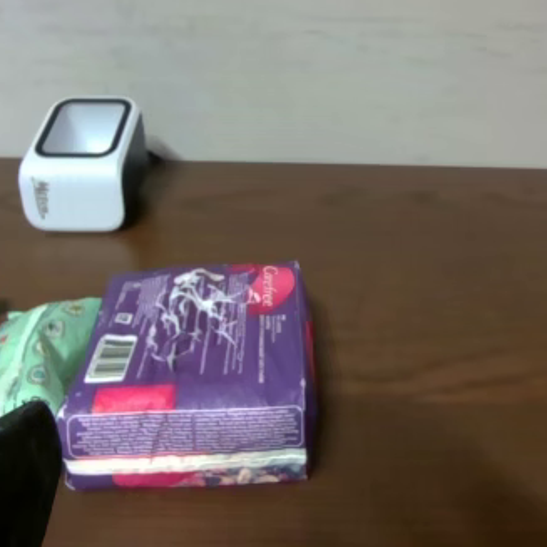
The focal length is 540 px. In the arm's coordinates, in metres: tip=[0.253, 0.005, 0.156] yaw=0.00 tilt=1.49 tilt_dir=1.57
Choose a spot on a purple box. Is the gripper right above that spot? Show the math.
Purple box: at (193, 372)
Spot straight below the gripper: below the picture
Error right in the picture: about -0.061 m
Error up in the picture: about 0.128 m
Picture right, in the arm's axes = (cos(yaw), sin(yaw)) = (cos(0.00), sin(0.00)) = (1.000, 0.000)
Picture up, in the arm's axes = (-sin(yaw), cos(yaw)) = (0.000, 1.000)
Move = error right * picture right + error up * picture up = -0.061 * (1.000, 0.000) + 0.128 * (0.000, 1.000) = (-0.061, 0.128) m
Goal = tip + move = (0.253, 0.005) + (-0.061, 0.128) = (0.192, 0.133) m
Distance to move = sqrt((-0.061)^2 + 0.128^2) = 0.142 m
Lined up (within 0.02 m)? 0.142 >= 0.02, so no
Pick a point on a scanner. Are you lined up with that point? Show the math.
Scanner: at (86, 164)
Spot straight below the gripper: below the picture
Error right in the picture: about -0.198 m
Error up in the picture: about 0.356 m
Picture right, in the arm's axes = (cos(yaw), sin(yaw)) = (cos(0.00), sin(0.00)) = (1.000, 0.000)
Picture up, in the arm's axes = (-sin(yaw), cos(yaw)) = (0.000, 1.000)
Move = error right * picture right + error up * picture up = -0.198 * (1.000, 0.000) + 0.356 * (0.000, 1.000) = (-0.198, 0.356) m
Goal = tip + move = (0.253, 0.005) + (-0.198, 0.356) = (0.055, 0.361) m
Distance to move = sqrt((-0.198)^2 + 0.356^2) = 0.407 m
Lined up (within 0.02 m)? 0.407 >= 0.02, so no
